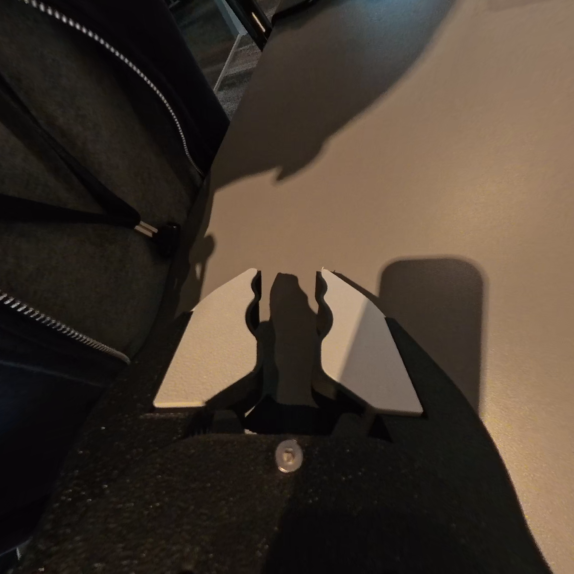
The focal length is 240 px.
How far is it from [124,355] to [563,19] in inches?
14.02

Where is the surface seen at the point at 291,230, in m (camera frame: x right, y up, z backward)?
(0.003, 0.043, -0.181)

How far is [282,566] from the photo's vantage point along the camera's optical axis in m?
0.037

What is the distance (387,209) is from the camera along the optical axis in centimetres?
15.1

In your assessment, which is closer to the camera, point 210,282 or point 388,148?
point 388,148

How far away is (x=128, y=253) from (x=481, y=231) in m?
0.236

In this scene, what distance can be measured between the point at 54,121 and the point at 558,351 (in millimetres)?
285

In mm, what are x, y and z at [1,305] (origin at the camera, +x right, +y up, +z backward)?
(-146, -10, -123)

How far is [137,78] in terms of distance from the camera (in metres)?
0.180

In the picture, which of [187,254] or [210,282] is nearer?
[210,282]

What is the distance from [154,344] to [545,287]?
162mm

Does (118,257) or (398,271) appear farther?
(118,257)

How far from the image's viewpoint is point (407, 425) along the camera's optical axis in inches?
2.37

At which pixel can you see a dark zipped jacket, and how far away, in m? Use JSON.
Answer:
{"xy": [93, 155], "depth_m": 0.164}

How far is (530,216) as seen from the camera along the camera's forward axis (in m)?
0.117

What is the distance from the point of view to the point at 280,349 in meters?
0.158

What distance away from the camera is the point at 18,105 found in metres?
0.129

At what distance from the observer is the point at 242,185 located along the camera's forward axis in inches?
8.70
